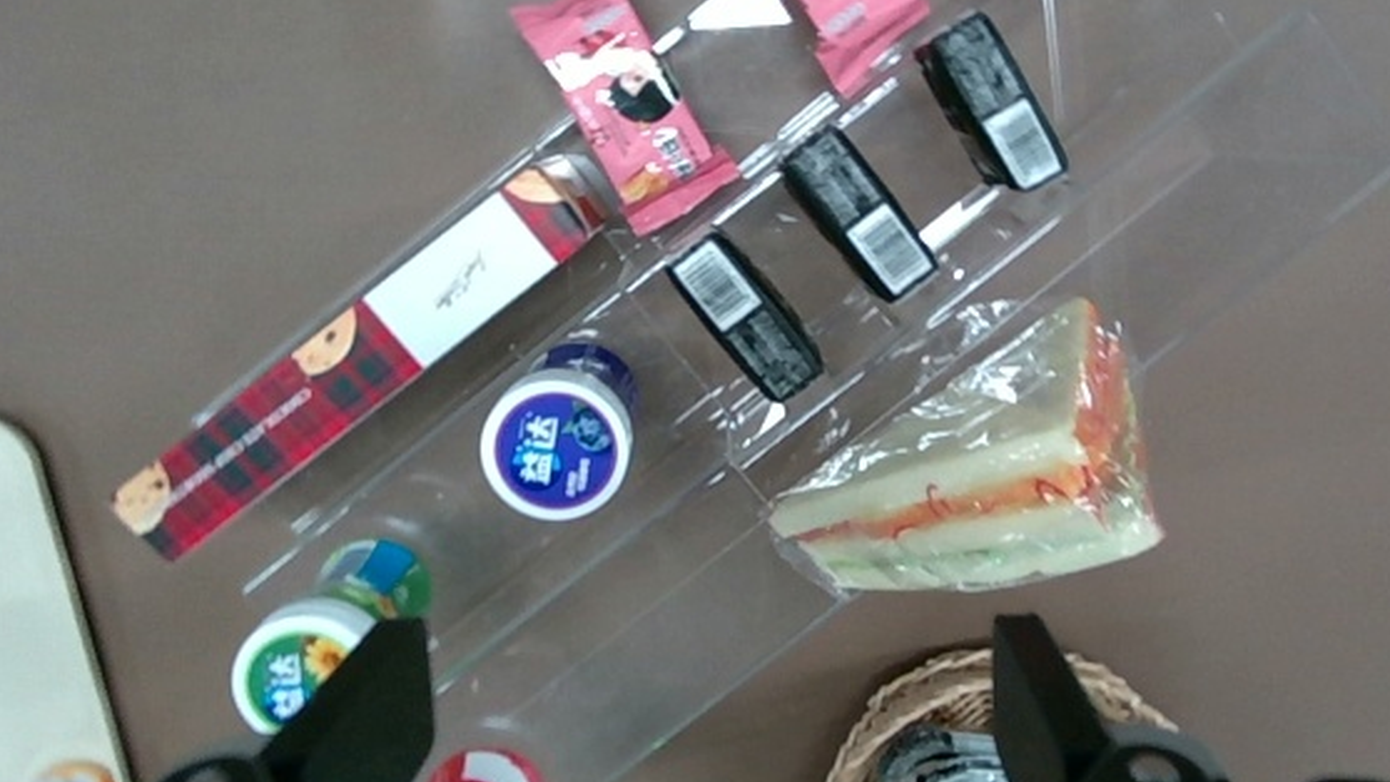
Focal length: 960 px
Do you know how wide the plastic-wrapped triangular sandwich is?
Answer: Around 77 mm
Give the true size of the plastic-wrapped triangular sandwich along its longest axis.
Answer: Around 125 mm
